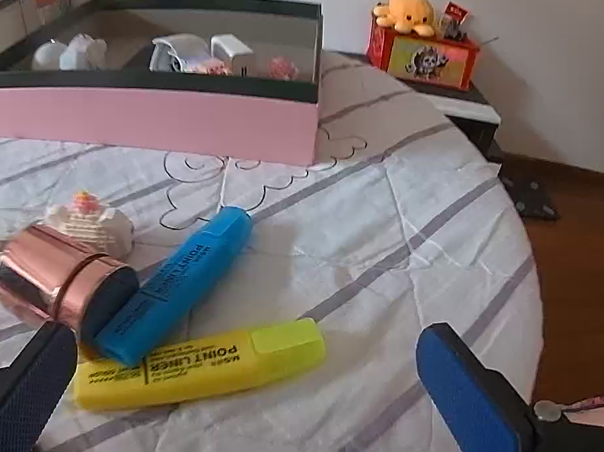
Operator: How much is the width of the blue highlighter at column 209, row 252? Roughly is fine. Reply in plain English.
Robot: The true width of the blue highlighter at column 209, row 252 is 1 in.
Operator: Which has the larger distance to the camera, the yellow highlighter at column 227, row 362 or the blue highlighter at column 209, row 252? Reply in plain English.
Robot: Of the yellow highlighter at column 227, row 362 and the blue highlighter at column 209, row 252, the camera is farther from the blue highlighter.
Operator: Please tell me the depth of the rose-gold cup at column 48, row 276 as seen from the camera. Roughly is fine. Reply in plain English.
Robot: From where the picture was taken, the rose-gold cup at column 48, row 276 is about 6 in away.
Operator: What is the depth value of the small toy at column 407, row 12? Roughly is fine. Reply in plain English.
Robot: The small toy at column 407, row 12 has a depth from the camera of 40 in.
